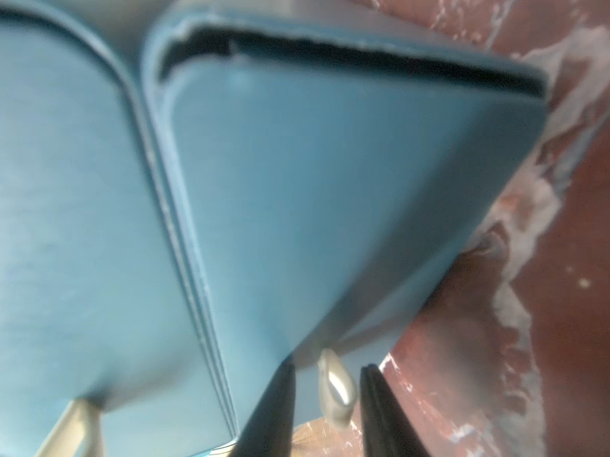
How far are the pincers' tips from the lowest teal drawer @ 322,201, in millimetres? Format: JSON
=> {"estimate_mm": 70}
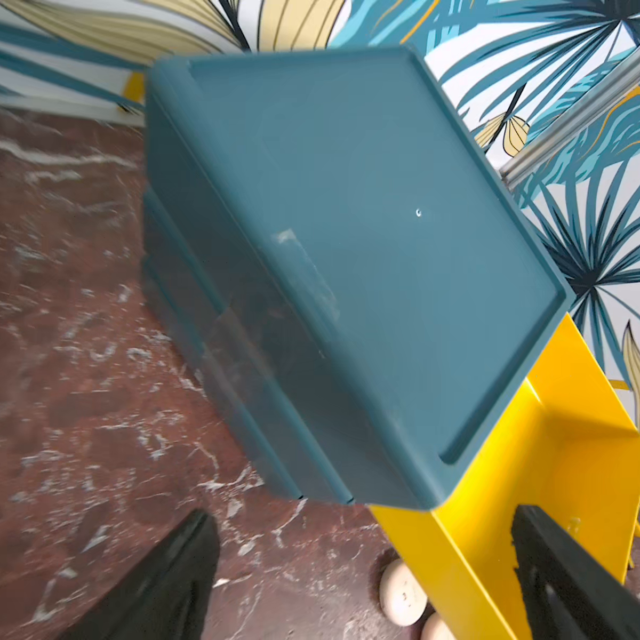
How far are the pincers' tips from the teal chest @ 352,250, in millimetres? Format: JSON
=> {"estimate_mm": 106}
